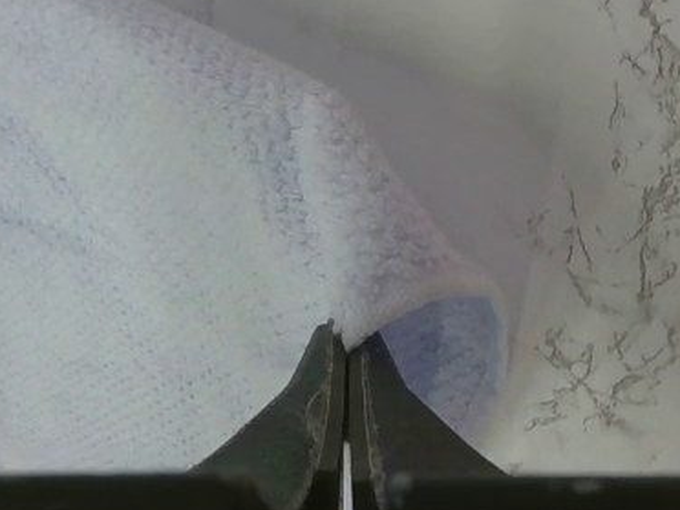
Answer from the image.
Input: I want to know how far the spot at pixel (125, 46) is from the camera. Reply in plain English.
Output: Estimated at 18.9 cm.
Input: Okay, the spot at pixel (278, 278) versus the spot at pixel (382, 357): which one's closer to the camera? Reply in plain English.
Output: The closer one is the spot at pixel (382, 357).
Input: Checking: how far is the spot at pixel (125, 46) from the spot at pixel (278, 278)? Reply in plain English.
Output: Approximately 7.5 cm.
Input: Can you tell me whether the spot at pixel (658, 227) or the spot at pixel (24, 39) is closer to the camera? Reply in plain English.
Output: It's the spot at pixel (658, 227).
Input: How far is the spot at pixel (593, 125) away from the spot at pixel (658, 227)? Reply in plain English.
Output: It comes to 3.0 cm.
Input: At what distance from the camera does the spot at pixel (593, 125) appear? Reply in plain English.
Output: 18.0 cm, roughly.
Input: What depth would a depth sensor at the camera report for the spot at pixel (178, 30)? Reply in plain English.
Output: I'd estimate 18.7 cm.
